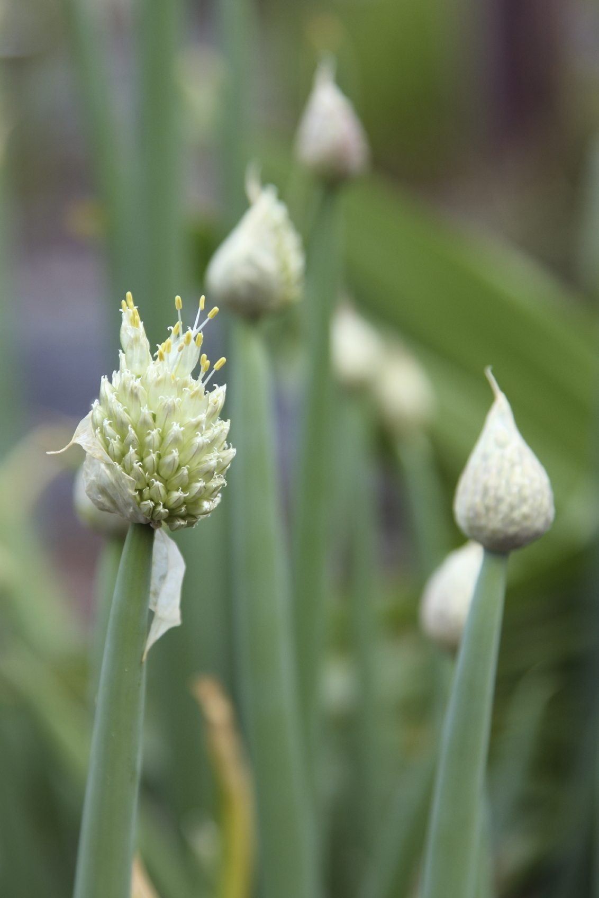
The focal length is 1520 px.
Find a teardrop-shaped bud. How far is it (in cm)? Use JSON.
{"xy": [504, 486], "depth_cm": 30.6}
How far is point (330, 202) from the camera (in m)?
0.44
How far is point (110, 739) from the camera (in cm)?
29.1
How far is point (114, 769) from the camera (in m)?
0.29
